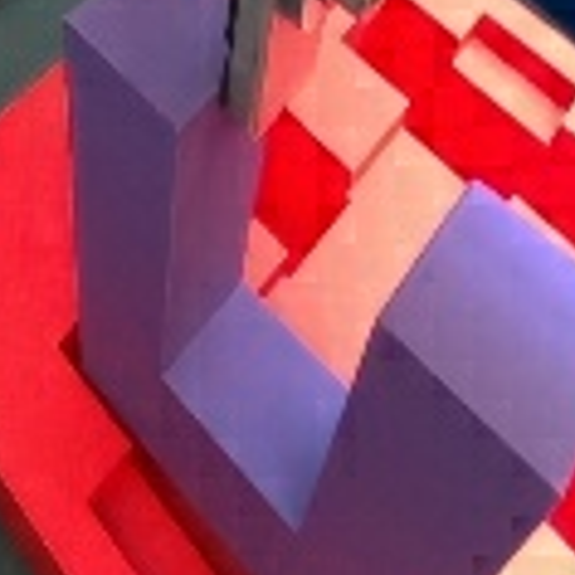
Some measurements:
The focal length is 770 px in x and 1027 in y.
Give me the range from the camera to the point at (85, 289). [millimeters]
Approximately 197 millimeters
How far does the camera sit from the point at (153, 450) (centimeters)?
Approximately 21.6 centimeters
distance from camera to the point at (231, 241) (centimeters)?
Approximately 18.9 centimeters
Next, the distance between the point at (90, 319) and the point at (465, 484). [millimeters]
Approximately 108 millimeters
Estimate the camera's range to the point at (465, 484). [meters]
Approximately 0.137 meters
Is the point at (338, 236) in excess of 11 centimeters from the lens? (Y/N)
Y
